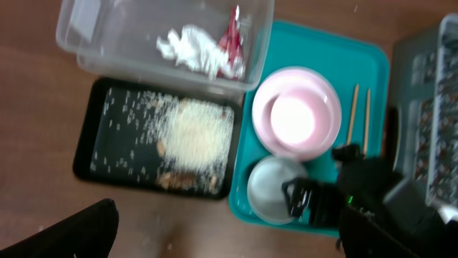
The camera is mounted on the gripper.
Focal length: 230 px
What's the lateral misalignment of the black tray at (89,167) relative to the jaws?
For the black tray at (89,167): 0.254 m to the left.
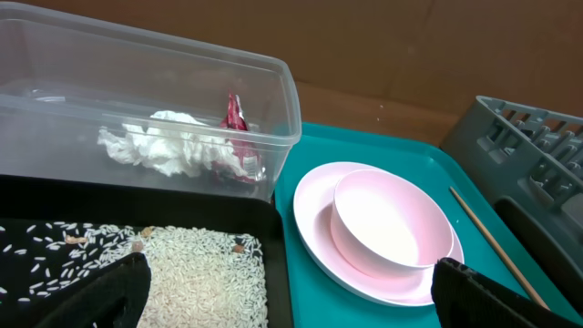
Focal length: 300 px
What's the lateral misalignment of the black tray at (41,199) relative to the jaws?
For the black tray at (41,199): 0.201 m to the left.
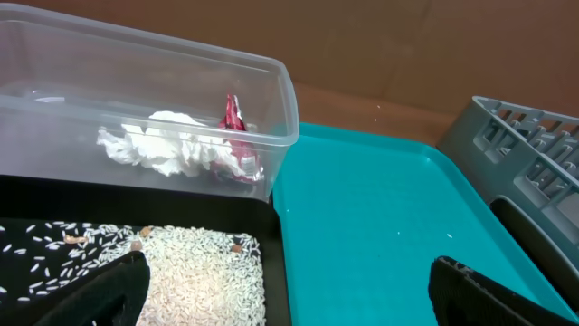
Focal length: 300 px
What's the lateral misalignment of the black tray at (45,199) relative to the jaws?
For the black tray at (45,199): 0.197 m to the left.
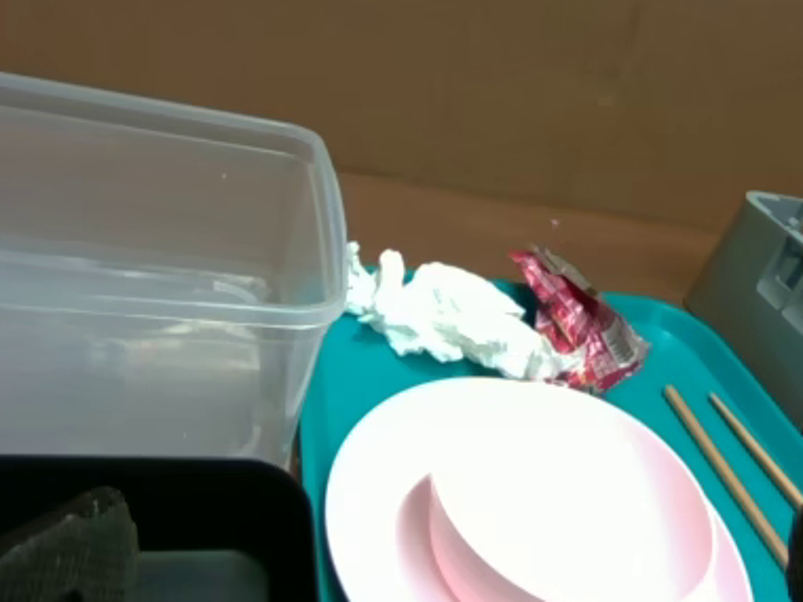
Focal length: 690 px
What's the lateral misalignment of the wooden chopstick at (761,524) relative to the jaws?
For the wooden chopstick at (761,524): 0.154 m to the right.
